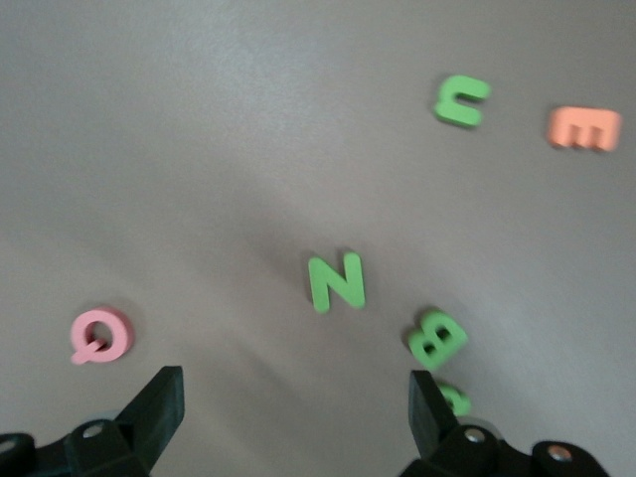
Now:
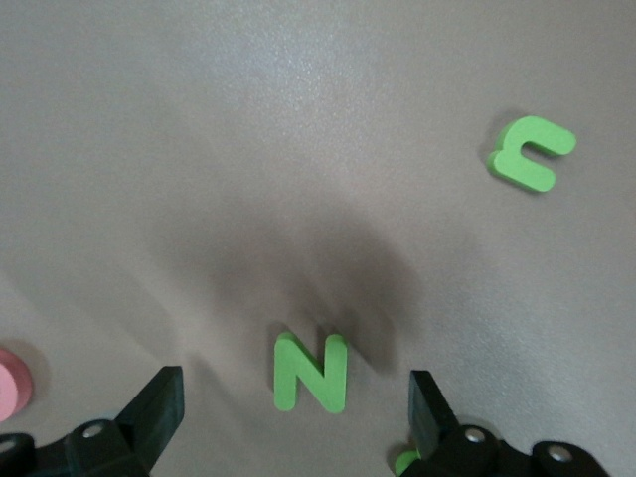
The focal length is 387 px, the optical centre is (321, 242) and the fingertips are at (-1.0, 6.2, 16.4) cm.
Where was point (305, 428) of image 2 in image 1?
[340, 323]
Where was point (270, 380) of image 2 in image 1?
[308, 293]
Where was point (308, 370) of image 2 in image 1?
[334, 278]
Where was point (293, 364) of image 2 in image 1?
[323, 275]
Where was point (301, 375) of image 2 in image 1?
[330, 282]
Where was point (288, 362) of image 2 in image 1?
[319, 274]
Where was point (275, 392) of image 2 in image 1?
[314, 299]
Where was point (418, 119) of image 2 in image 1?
[381, 90]
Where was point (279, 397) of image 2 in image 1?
[317, 302]
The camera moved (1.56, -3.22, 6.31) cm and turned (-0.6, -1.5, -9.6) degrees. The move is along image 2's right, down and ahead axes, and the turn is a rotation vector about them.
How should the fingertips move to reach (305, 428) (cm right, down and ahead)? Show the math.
In image 1: (340, 323)
Lens distortion: small
With the camera's turn undone = (340, 323) rotated by (0.6, 1.5, 9.6) degrees = (337, 322)
Disparity in y = 322 − 428 = -106 px
Pixels from centre = 322 − 242 = 80 px
Depth = (focal length × move down − pixels from centre × move ahead) ÷ disparity = (387 × (-3.22) − 80 × 6.31) ÷ (-106) = (-1246.14 − 504.8) ÷ (-106) = -1750.94 ÷ (-106) = 16.5 cm
Right of the camera = (x − centre x) × depth ÷ focal length = (305 − 321) × 16.5 ÷ 387 = -0.7 cm
Down from the camera = (y − centre y) × depth ÷ focal length = (428 − 242) × 16.5 ÷ 387 = 7.9 cm
From the fingertips = (right, down, depth) − fingertips = (-0.7, 7.9, 16.5) − (-1.0, 6.2, 16.4) = (0.3, 1.7, 0.1) cm
Between the fingers? no
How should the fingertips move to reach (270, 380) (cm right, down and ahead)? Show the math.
In image 1: (308, 293)
Lens distortion: small
With the camera's turn undone = (308, 293) rotated by (0.6, 1.5, 9.6) degrees = (310, 287)
Disparity in y = 287 − 380 = -93 px
Pixels from centre = 287 − 242 = 45 px
Depth = (focal length × move down − pixels from centre × move ahead) ÷ disparity = (387 × (-3.22) − 45 × 6.31) ÷ (-93) = (-1246.14 − 283.95) ÷ (-93) = -1530.09 ÷ (-93) = 16.5 cm
Right of the camera = (x − centre x) × depth ÷ focal length = (270 − 321) × 16.5 ÷ 387 = -2.2 cm
Down from the camera = (y − centre y) × depth ÷ focal length = (380 − 242) × 16.5 ÷ 387 = 5.9 cm
From the fingertips = (right, down, depth) − fingertips = (-2.2, 5.9, 16.5) − (-1.0, 6.2, 16.4) = (-1.2, -0.3, 0.1) cm
Between the fingers? yes
